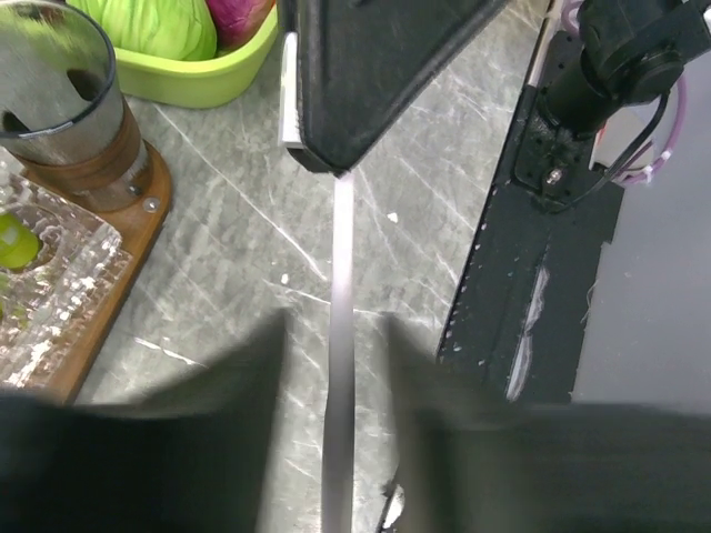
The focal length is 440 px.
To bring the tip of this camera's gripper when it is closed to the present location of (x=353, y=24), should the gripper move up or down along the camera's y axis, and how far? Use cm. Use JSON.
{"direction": "up", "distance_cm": 7.2}

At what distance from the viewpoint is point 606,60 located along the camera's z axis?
1.051ft

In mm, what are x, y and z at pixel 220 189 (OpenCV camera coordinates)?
(-109, -65, 353)

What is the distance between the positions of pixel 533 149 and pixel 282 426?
0.332 m

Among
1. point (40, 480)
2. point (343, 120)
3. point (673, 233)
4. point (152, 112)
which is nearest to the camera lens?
point (40, 480)

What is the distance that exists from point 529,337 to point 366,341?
0.138 m

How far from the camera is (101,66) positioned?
0.243 m

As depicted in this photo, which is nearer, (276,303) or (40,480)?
(40,480)

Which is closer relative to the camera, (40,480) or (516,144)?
(40,480)

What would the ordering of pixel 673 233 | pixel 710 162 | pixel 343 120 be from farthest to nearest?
pixel 710 162, pixel 673 233, pixel 343 120

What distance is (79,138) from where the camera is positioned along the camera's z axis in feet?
0.720

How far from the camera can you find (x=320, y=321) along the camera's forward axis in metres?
0.338

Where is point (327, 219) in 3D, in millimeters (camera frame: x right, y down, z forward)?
(-22, -42, 362)

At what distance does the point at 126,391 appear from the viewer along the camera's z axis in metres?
0.300

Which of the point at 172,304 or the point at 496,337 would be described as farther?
the point at 496,337

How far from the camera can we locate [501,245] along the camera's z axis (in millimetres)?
383

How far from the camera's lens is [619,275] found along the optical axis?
394 mm

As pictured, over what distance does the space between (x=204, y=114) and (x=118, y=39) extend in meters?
0.091

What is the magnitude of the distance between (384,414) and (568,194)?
26.1cm

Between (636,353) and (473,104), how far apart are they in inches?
10.70

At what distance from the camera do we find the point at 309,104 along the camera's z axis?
0.096m

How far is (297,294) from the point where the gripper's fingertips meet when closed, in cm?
19.5

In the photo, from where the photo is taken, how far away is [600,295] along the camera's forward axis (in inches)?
15.16

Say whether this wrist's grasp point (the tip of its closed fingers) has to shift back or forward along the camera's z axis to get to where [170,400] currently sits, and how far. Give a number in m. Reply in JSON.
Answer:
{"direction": "back", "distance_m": 0.073}

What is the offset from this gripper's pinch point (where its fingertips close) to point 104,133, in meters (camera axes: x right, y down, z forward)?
(-0.130, -0.091, 0.085)

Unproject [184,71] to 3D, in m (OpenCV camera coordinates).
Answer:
(-0.113, -0.132, 0.287)

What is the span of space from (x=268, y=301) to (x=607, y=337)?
291mm
